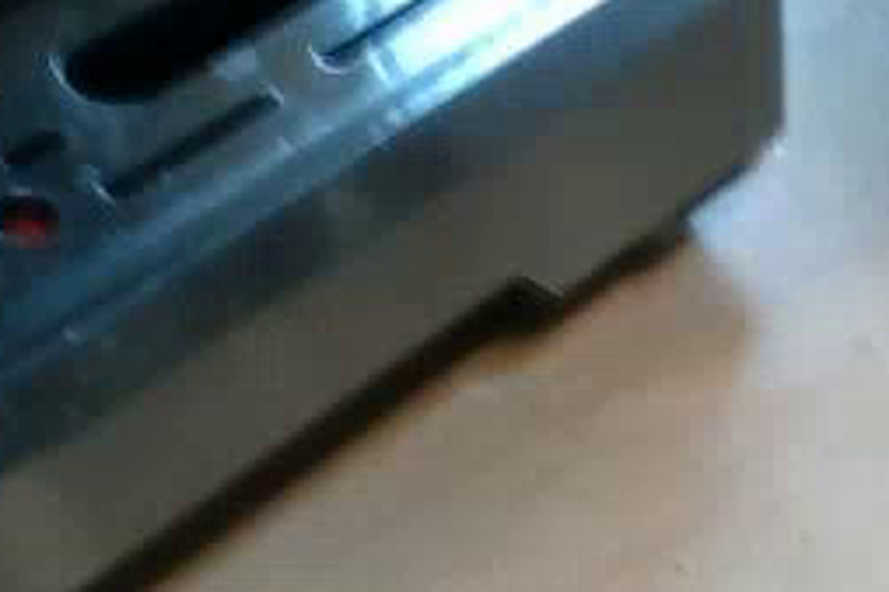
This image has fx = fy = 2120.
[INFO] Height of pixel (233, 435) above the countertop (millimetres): 31
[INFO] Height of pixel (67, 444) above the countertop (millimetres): 47
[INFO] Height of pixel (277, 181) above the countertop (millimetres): 56
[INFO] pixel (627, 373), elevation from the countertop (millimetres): 0
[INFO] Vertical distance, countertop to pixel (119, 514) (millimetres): 31
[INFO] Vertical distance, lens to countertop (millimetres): 255
